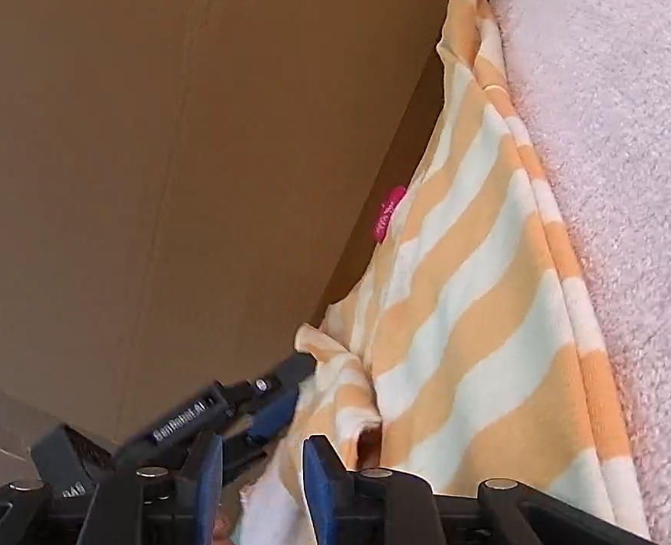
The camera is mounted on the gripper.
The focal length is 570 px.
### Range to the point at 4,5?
32.8 centimetres

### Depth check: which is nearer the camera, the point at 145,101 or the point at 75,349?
the point at 145,101

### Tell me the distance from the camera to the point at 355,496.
9.8 centimetres

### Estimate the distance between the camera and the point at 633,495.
10.2 centimetres

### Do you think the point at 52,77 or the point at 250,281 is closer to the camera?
the point at 52,77

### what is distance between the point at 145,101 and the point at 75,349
27.4 centimetres

